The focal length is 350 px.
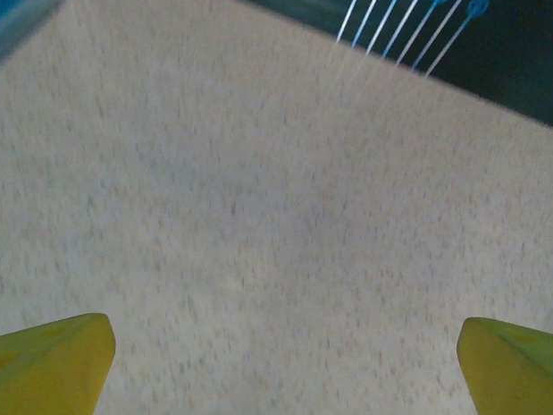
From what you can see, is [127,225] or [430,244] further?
[430,244]

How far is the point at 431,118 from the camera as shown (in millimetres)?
367

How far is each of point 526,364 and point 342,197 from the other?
0.24 metres

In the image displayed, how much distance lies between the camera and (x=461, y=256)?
0.30 meters

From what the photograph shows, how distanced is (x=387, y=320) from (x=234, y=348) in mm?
115

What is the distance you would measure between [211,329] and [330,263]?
101 mm

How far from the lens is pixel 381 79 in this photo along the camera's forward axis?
1.238ft

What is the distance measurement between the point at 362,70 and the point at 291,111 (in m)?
0.11

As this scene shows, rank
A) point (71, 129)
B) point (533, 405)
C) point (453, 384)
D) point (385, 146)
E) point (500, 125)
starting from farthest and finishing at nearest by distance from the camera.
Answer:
1. point (500, 125)
2. point (385, 146)
3. point (71, 129)
4. point (453, 384)
5. point (533, 405)

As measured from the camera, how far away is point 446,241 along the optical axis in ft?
0.99

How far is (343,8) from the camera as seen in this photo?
36.2 cm

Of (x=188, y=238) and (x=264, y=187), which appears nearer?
(x=188, y=238)

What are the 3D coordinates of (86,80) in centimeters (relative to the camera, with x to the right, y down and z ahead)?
(-16.3, -10.8, 29.6)

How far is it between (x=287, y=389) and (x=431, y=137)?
0.907 ft

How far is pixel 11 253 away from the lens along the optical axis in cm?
22.7

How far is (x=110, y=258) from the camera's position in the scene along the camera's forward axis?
9.36 inches

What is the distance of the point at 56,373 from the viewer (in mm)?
73

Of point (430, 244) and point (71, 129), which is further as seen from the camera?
point (430, 244)

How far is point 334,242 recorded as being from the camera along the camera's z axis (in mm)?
279

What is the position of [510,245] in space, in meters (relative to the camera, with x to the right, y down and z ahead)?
(0.216, 0.035, 0.316)

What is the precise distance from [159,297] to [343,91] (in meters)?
0.26

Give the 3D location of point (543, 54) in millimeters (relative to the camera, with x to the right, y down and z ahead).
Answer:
(269, -154, 344)

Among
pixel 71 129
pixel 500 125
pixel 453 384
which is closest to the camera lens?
pixel 453 384
